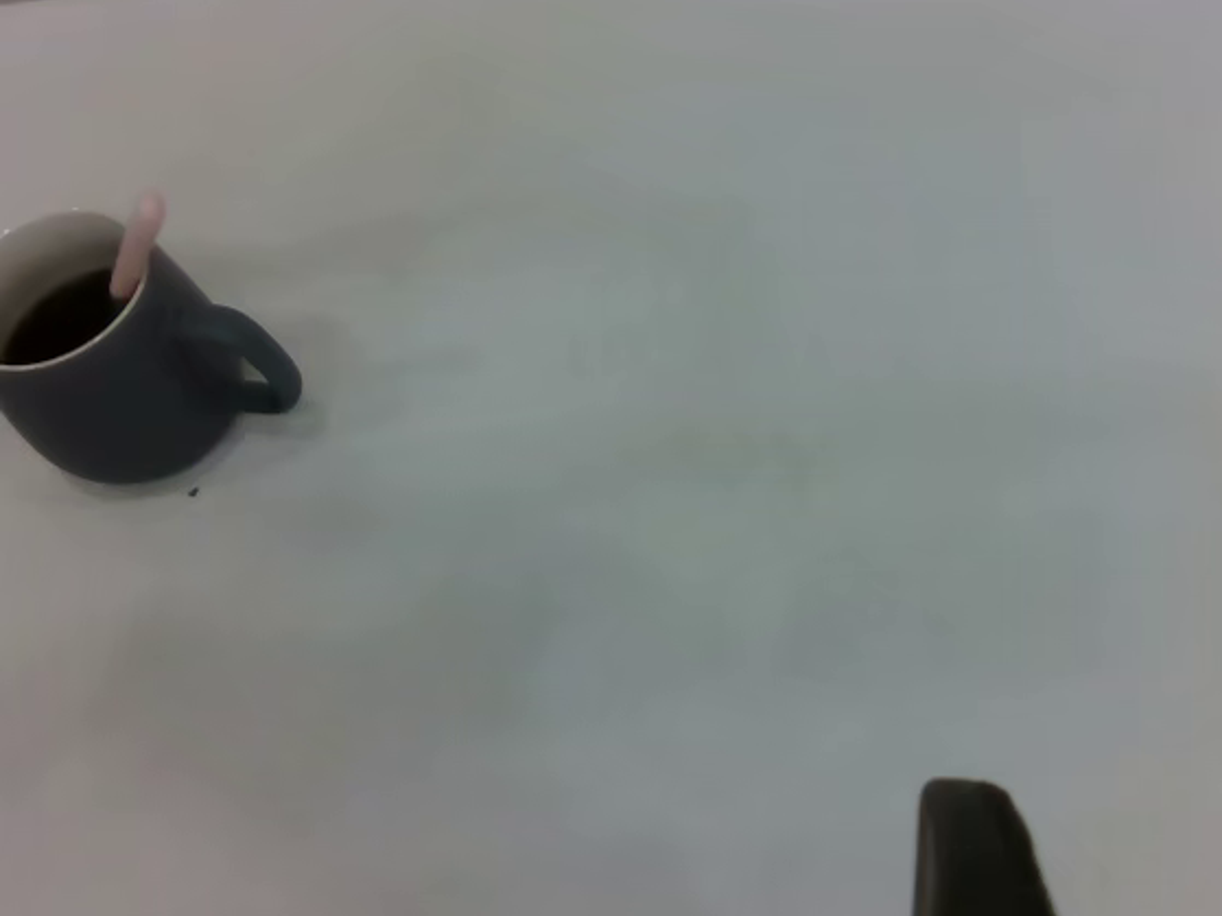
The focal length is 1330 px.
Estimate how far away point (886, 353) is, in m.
0.57
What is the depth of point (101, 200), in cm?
65.6
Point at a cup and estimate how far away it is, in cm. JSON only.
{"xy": [127, 392], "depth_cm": 51.9}
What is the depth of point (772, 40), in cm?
67.4
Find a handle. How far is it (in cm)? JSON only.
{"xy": [221, 326], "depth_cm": 53.5}
